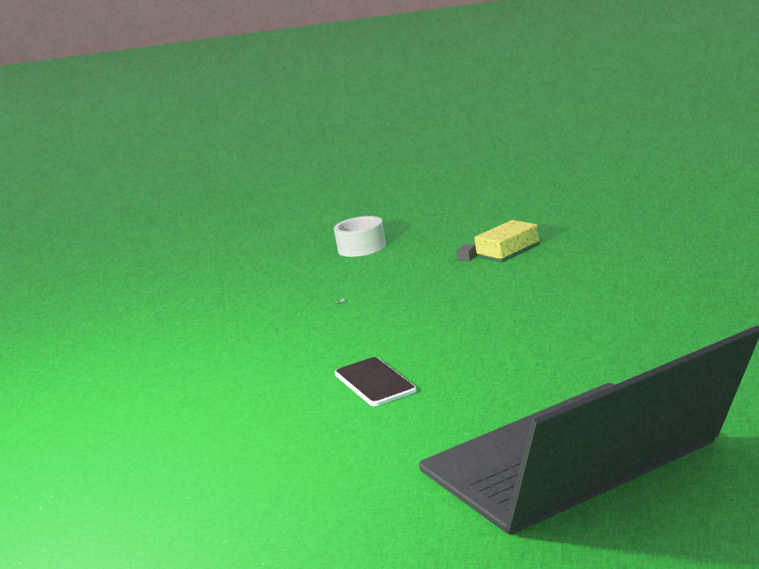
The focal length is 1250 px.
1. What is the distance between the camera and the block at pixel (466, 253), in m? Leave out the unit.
2.21
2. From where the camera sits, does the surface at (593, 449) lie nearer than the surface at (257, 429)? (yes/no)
Yes.
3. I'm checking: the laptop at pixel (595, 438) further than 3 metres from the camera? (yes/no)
No.
